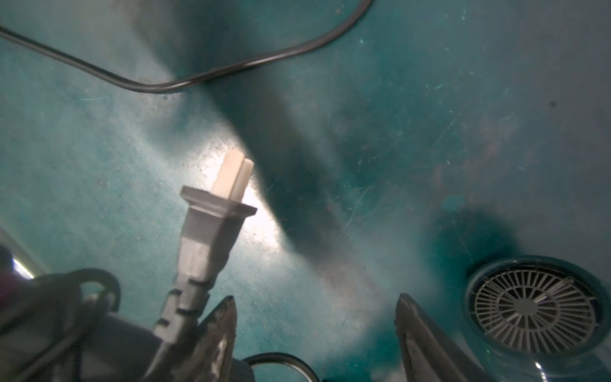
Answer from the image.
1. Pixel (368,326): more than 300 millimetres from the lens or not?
No
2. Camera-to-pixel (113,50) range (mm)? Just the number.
149
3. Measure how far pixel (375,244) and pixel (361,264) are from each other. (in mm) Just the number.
18
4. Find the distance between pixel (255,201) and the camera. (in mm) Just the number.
163
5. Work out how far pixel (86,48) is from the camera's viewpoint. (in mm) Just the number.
151
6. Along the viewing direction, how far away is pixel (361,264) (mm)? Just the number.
165
